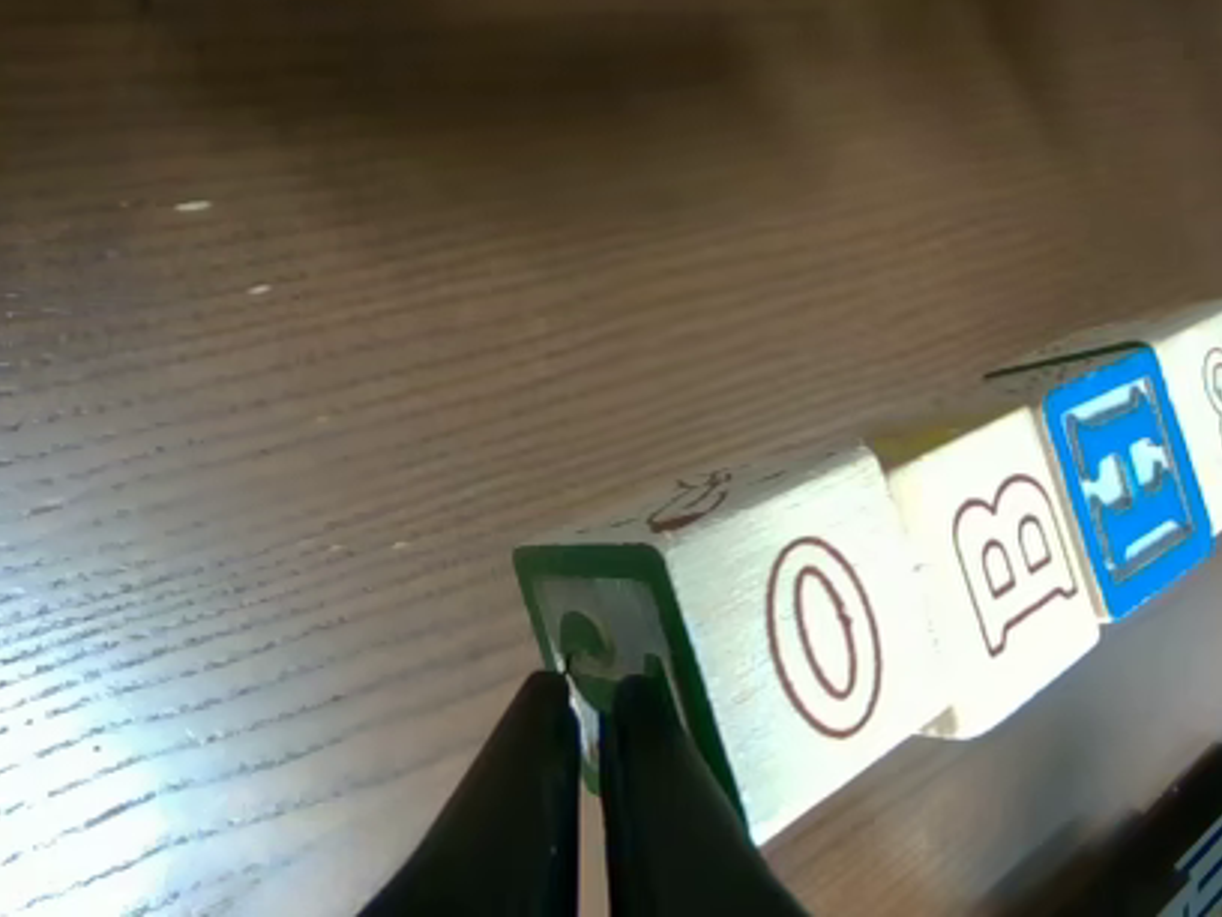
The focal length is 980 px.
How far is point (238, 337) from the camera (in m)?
0.17
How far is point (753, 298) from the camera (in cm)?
24.7
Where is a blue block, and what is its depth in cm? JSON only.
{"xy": [1109, 409], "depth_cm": 12.8}
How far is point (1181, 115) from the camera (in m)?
0.37
